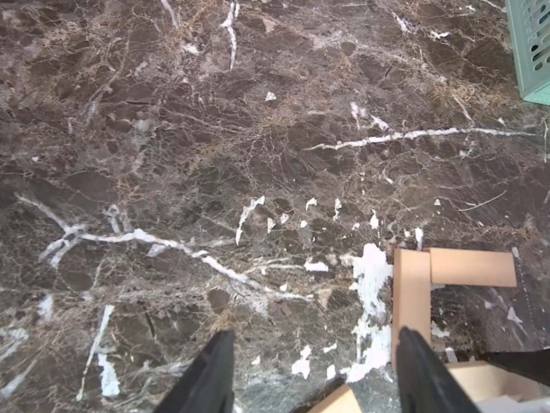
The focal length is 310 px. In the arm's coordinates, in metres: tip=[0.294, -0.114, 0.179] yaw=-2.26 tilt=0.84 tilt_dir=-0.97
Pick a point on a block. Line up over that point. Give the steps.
Block: at (456, 267)
Spot straight below the gripper: (255, 308)
Error right in the image ≈ 0.172 m
Error up in the image ≈ 0.029 m
Image right, in the arm's axes = (cos(yaw), sin(yaw)) = (cos(-2.26), sin(-2.26)) = (-0.636, -0.772)
Image up, in the arm's axes = (-sin(yaw), cos(yaw)) = (0.772, -0.636)
Move = error right × image right + error up × image up = 0.172 × (-0.636, -0.772) + 0.029 × (0.772, -0.636) = (-0.087, -0.151) m
Goal = tip + move = (0.294, -0.114) + (-0.087, -0.151) = (0.207, -0.265) m
Length of the move = √((-0.087)² + (-0.151)²) = 0.174 m
Lined up before the move (within 0.02 m)? 0.174 ≥ 0.02, so no
